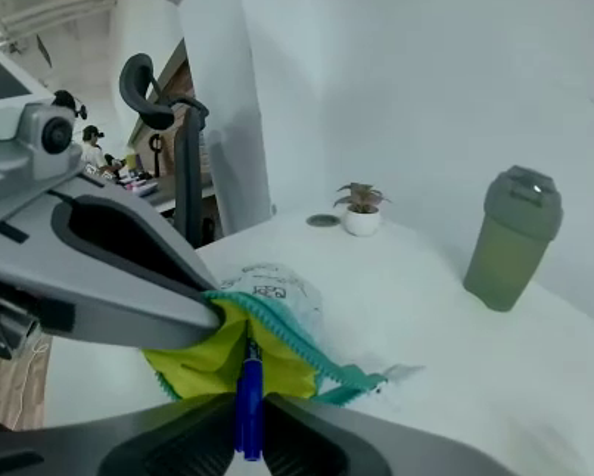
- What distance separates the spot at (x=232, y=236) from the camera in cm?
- about 43.7 centimetres
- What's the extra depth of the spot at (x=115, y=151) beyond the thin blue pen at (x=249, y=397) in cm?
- about 362.0 centimetres
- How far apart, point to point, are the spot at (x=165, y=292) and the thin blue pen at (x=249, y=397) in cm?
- about 6.9 centimetres
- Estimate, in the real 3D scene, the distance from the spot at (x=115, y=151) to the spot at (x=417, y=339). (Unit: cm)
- about 557.3 centimetres
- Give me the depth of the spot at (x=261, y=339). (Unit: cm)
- about 10.2 centimetres
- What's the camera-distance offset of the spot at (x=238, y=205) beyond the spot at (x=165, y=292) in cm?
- about 68.7 centimetres
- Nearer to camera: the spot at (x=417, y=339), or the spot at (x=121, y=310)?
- the spot at (x=121, y=310)
